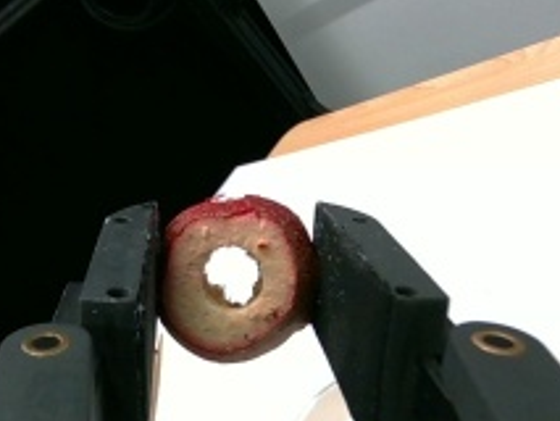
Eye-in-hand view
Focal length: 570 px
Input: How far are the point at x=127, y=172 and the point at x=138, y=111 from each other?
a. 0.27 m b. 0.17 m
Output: b
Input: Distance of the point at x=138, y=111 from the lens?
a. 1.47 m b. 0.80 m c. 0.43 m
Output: a
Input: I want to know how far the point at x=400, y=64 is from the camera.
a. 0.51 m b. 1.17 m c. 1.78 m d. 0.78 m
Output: c
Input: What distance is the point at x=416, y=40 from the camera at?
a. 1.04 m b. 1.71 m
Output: b
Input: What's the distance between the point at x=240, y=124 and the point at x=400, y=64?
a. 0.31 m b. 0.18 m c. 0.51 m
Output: c
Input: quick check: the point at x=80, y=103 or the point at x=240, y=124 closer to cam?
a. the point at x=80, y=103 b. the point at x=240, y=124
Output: a
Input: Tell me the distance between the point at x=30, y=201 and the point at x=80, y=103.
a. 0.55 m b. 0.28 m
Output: b
